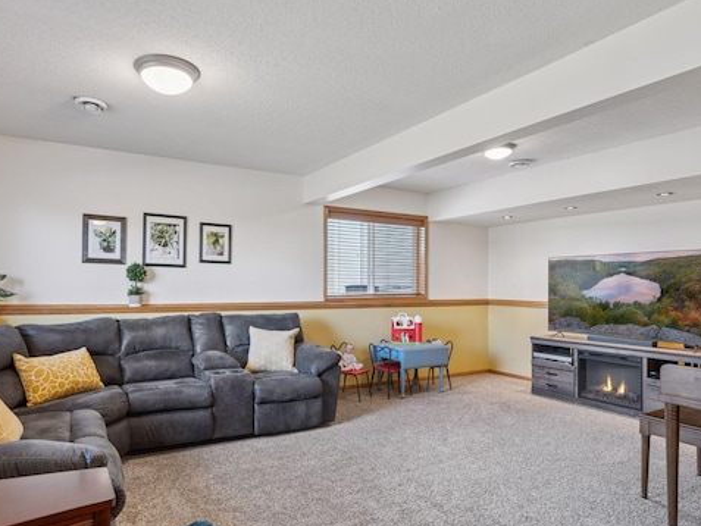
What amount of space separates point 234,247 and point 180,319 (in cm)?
103

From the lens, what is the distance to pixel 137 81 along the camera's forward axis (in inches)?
107

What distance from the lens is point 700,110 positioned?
3.36 m

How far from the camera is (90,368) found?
3147 millimetres

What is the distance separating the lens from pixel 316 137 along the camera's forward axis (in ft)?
12.4

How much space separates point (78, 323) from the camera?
353 centimetres

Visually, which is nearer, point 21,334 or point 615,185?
point 21,334

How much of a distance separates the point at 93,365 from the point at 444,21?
3251 mm

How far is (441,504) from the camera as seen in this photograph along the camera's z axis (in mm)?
2554

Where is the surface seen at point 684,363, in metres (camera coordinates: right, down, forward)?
(2.95, 0.91, 4.24)

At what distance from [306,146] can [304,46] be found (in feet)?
5.41

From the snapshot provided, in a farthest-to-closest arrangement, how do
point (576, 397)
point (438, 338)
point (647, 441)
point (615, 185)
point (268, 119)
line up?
1. point (438, 338)
2. point (576, 397)
3. point (615, 185)
4. point (268, 119)
5. point (647, 441)

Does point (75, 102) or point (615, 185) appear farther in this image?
point (615, 185)

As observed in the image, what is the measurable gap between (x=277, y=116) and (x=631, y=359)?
4123 millimetres

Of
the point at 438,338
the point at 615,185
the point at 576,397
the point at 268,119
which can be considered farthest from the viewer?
the point at 438,338

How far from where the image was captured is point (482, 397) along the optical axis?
513 cm

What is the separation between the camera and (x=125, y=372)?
3487 millimetres

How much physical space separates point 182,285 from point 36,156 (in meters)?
1.72

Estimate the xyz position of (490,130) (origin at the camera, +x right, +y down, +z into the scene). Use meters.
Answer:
(0.87, -0.84, 2.97)

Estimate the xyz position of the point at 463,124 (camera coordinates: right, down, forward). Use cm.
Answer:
(75, -93, 315)

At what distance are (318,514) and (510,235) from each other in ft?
16.9

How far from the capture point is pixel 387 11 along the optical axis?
2119 millimetres

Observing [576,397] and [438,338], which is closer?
[576,397]
